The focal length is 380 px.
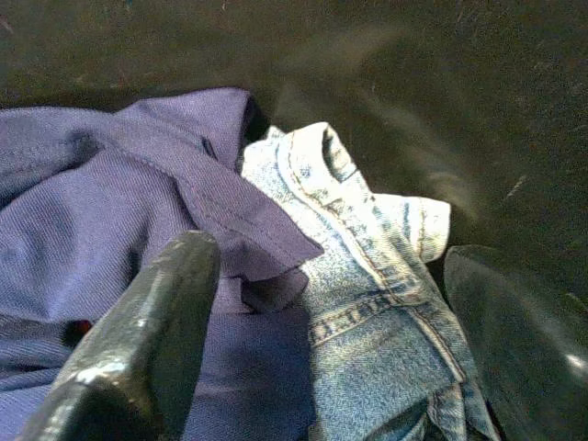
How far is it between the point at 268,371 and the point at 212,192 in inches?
2.53

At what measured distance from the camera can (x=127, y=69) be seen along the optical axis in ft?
0.462

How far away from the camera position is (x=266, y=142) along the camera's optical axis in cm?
14.5

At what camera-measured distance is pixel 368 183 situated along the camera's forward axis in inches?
5.93

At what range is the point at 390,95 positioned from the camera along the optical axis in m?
0.125

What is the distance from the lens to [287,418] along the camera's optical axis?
0.123 m

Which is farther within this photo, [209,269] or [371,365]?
[371,365]

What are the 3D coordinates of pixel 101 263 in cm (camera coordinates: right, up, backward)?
(-6.1, -1.3, -11.6)

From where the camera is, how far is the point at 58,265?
120 mm

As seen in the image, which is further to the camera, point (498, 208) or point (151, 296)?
point (498, 208)

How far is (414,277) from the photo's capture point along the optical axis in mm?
135

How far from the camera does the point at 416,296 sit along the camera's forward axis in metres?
0.134

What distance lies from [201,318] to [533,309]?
0.210ft

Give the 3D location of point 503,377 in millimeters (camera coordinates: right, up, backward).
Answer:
(42, -32, -75)

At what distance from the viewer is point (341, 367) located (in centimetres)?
13.5

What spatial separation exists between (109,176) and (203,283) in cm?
7.0

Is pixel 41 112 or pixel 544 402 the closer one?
pixel 544 402

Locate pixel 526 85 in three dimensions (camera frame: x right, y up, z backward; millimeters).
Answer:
(63, 37, -103)

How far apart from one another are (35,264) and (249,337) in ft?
0.240

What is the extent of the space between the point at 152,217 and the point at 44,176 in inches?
1.66

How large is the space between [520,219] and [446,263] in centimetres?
4.2
